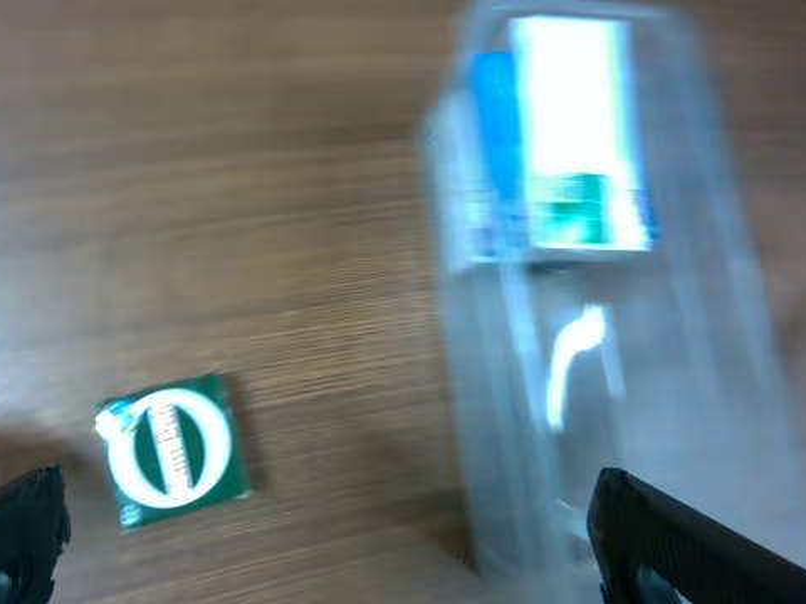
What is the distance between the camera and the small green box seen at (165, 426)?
~26.8 cm
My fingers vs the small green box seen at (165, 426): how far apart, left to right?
Left by 8.2 cm
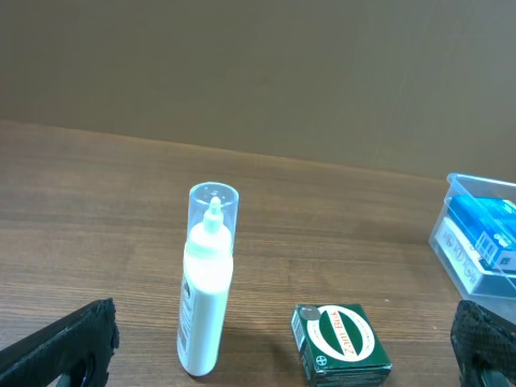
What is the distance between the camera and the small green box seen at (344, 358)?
~26.1 cm
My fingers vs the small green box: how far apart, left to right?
Right by 4.4 cm
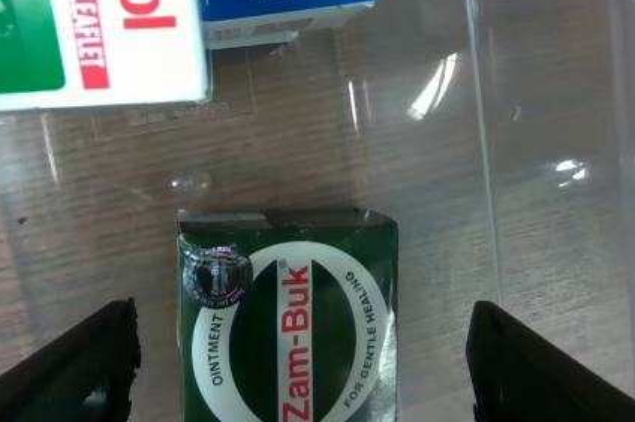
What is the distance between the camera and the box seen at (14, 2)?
~4.7 cm
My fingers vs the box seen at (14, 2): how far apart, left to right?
Left by 2.8 cm
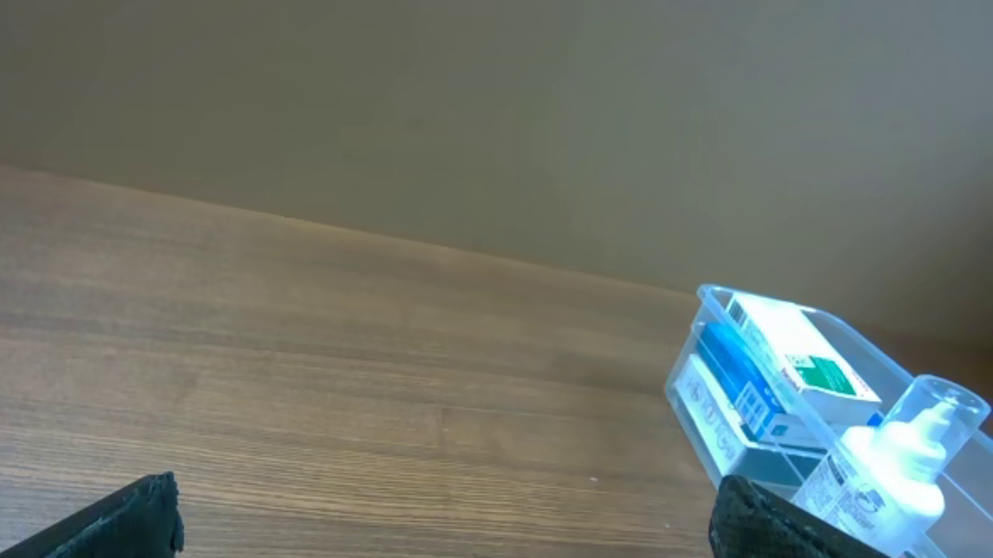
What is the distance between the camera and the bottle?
~28.0 cm
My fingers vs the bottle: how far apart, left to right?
Right by 21.6 cm
